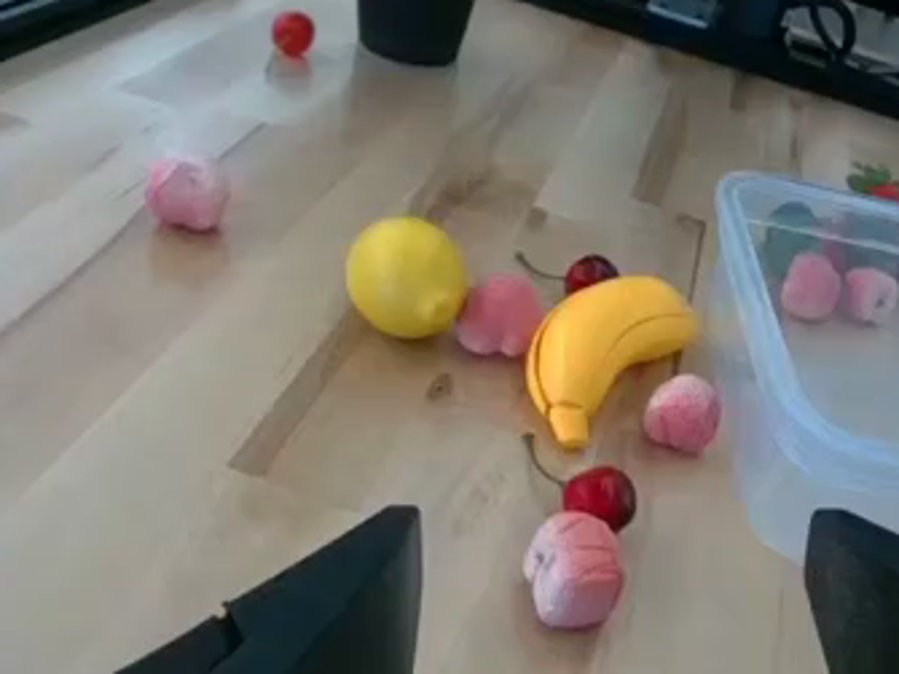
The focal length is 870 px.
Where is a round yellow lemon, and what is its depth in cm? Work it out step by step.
Position in the image: (403, 259)
Opposite edges: (406, 218), (406, 337)
Span in the image = 337 - 218 = 119 px
Actual span ≈ 5.3 cm
Depth = focal length * actual span / span in the image = 870 * 5.3 / 119 = 38.7 cm
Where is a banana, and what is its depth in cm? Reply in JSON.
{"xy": [623, 320], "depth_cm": 39.5}
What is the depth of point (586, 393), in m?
0.375
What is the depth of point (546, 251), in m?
0.484
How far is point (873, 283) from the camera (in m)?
0.440
